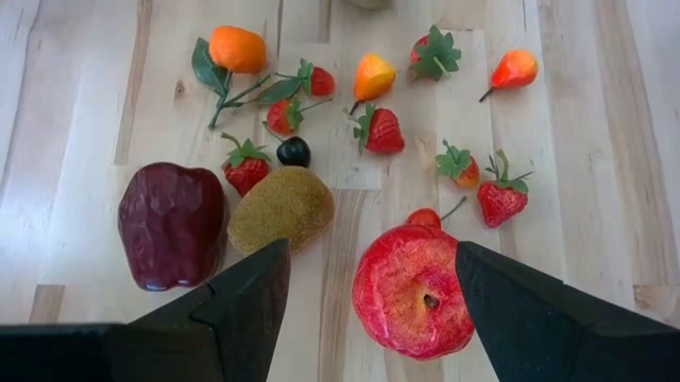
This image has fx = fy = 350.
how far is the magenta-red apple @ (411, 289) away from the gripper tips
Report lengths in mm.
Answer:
Approximately 86 millimeters.
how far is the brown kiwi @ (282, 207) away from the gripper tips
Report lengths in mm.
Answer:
Approximately 114 millimeters.
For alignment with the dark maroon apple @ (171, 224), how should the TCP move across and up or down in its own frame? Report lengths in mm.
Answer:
114 millimeters to the left, then 33 millimeters down.
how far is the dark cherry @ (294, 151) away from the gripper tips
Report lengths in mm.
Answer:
Approximately 159 millimeters.
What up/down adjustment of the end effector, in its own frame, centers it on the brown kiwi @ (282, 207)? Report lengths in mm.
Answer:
25 millimeters down.
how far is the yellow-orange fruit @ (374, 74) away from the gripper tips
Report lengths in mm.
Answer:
Approximately 183 millimeters.
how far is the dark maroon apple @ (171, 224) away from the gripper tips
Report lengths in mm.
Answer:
Approximately 151 millimeters.
